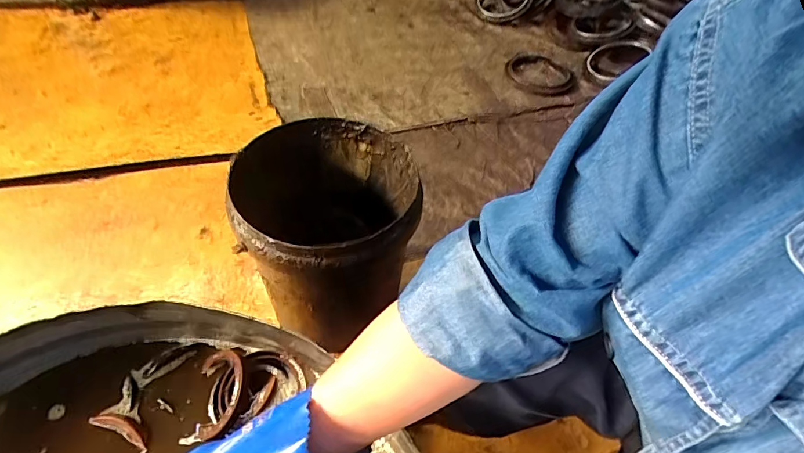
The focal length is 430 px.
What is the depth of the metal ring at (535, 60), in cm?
153.8
